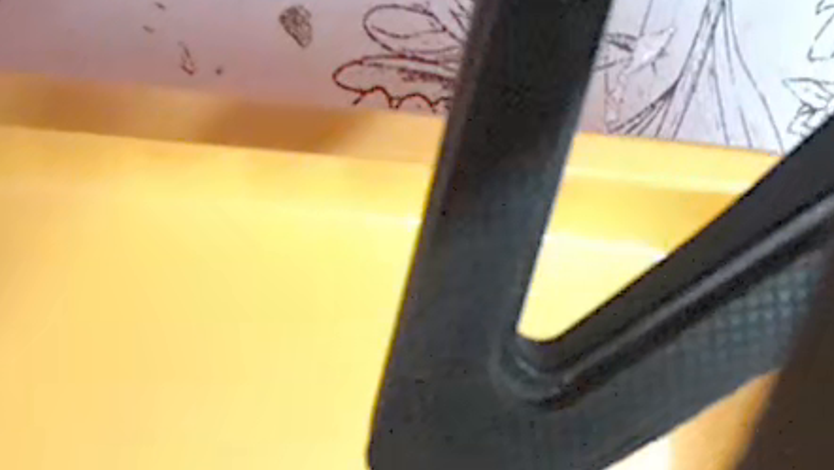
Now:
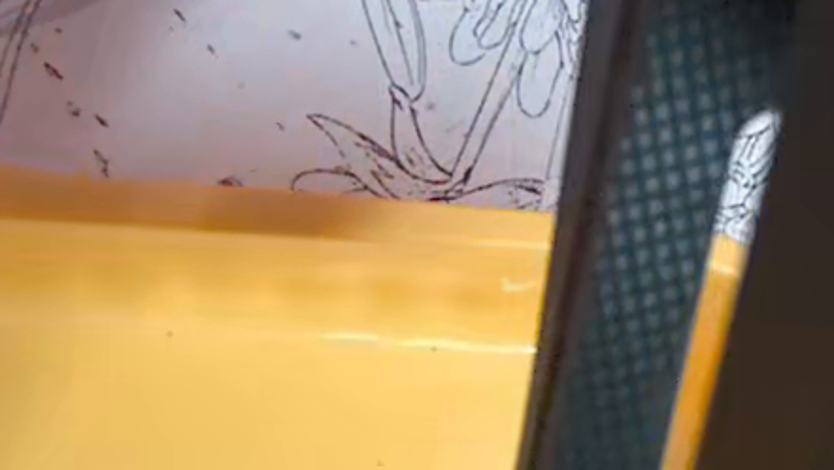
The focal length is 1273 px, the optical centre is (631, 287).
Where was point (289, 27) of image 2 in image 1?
out of view
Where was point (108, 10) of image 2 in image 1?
out of view
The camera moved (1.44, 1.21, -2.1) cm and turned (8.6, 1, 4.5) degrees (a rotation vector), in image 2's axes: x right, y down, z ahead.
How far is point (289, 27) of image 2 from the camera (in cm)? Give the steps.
Match in image 1: out of view, so can't triangulate
Estimated depth ≈ 23.5 cm
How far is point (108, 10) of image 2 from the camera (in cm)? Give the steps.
Match in image 1: out of view, so can't triangulate
Estimated depth ≈ 22.5 cm
